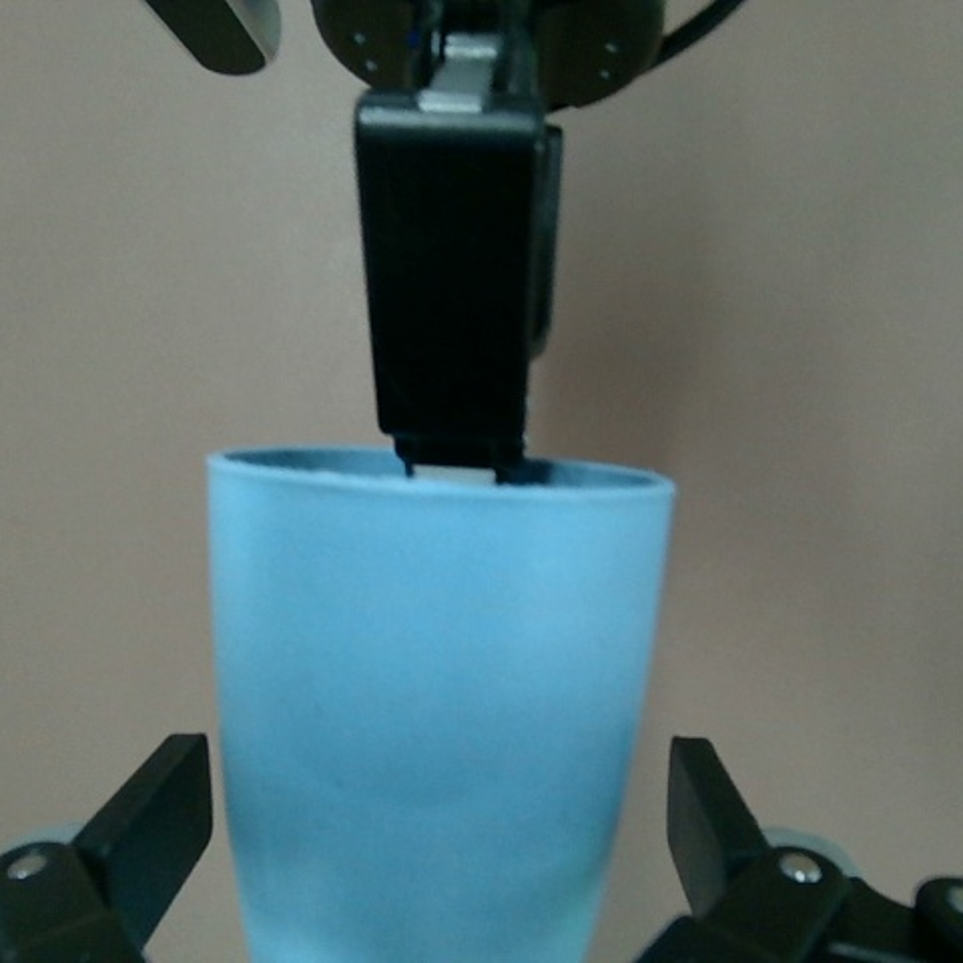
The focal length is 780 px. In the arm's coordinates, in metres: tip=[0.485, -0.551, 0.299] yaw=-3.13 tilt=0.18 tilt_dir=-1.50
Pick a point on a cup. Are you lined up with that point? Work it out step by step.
Cup: at (436, 703)
Spot straight below the gripper: (439, 784)
Offset right in the image ≈ 0.002 m
Offset up in the image ≈ 0.023 m
Image right, in the arm's axes = (cos(yaw), sin(yaw)) = (cos(-3.13), sin(-3.13)) = (-1.000, -0.012)
Image up, in the arm's axes = (-sin(yaw), cos(yaw)) = (0.012, -1.000)
Move = offset right × image right + offset up × image up = 0.002 × (-1.000, -0.012) + 0.023 × (0.012, -1.000) = (-0.002, -0.023) m
New position = tip + move = (0.485, -0.551) + (-0.002, -0.023) = (0.483, -0.574) m
Distance to move = √((-0.002)² + (-0.023)²) = 0.023 m
Lined up (within 0.02 m)? 0.023 ≥ 0.02, so no
